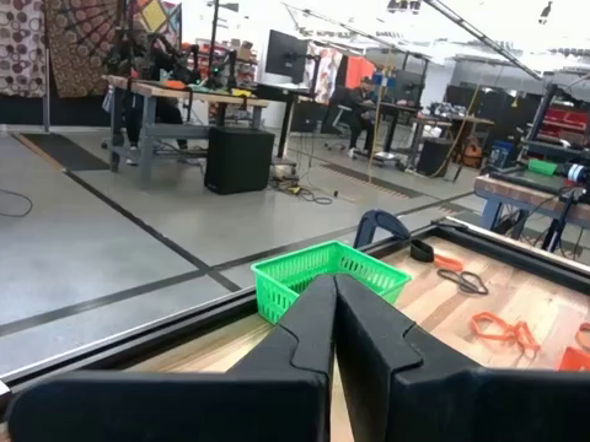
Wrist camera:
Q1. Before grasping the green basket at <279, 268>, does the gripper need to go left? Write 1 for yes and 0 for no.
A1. 1

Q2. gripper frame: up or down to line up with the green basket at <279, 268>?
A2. Down.

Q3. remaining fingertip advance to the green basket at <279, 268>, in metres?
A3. 0.296 m.

